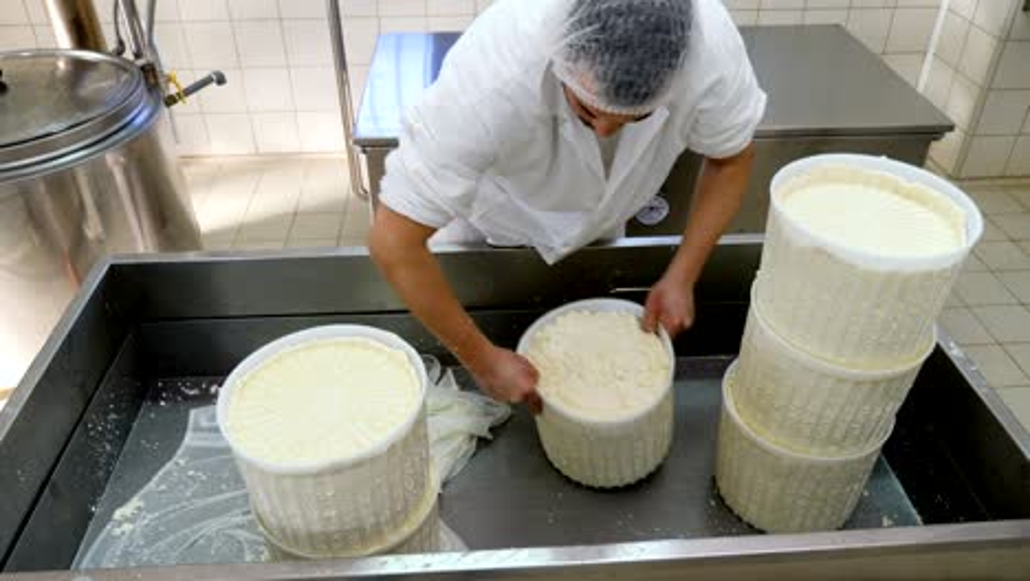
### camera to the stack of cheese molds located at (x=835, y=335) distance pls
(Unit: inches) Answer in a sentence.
The distance between the lens and the stack of cheese molds located at (x=835, y=335) is 58.7 inches.

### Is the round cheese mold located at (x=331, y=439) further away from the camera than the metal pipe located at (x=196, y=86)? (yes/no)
no

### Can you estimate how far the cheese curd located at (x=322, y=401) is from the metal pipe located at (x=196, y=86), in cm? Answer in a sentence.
The Euclidean distance from the metal pipe located at (x=196, y=86) to the cheese curd located at (x=322, y=401) measures 144.8 centimeters.

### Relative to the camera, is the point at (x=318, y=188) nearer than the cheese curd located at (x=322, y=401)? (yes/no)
no

